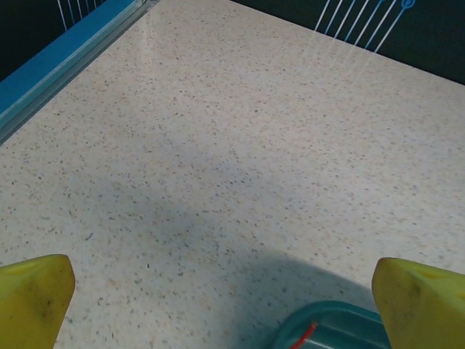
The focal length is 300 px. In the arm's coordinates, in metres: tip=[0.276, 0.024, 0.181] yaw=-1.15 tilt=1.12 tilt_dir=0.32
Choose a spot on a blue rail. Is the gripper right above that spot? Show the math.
Blue rail: pixel (40, 79)
Where the gripper would land: (180, 339)
Gap right in the picture ≈ -0.205 m
Gap up in the picture ≈ 0.289 m
Picture right, in the arm's axes = (cos(yaw), sin(yaw)) = (cos(-1.15), sin(-1.15)) = (0.408, -0.913)
Picture up, in the arm's axes = (-sin(yaw), cos(yaw)) = (0.913, 0.408)
Move = gap right * picture right + gap up * picture up = -0.205 * (0.408, -0.913) + 0.289 * (0.913, 0.408) = (0.180, 0.305) m
Goal = tip + move = (0.276, 0.024) + (0.180, 0.305) = (0.456, 0.329) m
Distance to move = sqrt(0.180^2 + 0.305^2) = 0.354 m
Lined up (within 0.02 m)? 0.354 >= 0.02, so no
